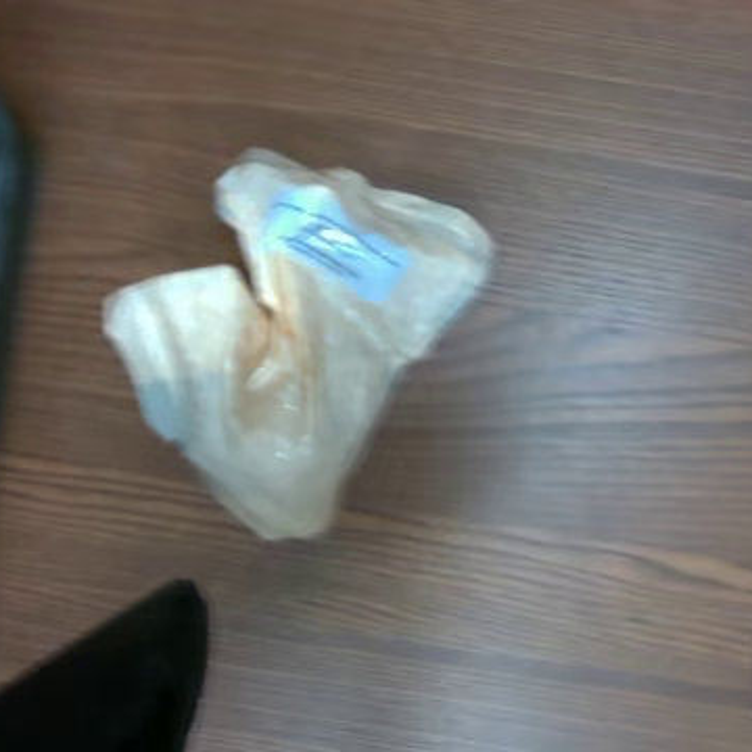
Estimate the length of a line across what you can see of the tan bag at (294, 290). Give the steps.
Actual span ≈ 16.2 cm
Edges: (188, 458), (365, 180)
Span in the image = √((365 - 188)² + (458 - 180)²) = 330 px
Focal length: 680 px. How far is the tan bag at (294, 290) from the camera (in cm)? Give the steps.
Distance from the camera = focal length × actual span / span in the image = 680 × 16.2 / 330 = 33.4 cm
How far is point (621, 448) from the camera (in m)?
0.381
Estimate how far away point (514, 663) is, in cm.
38.2
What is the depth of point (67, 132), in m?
0.367
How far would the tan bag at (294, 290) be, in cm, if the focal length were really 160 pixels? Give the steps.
Distance from the camera = focal length × actual span / span in the image = 160 × 16.2 / 330 = 7.9 cm
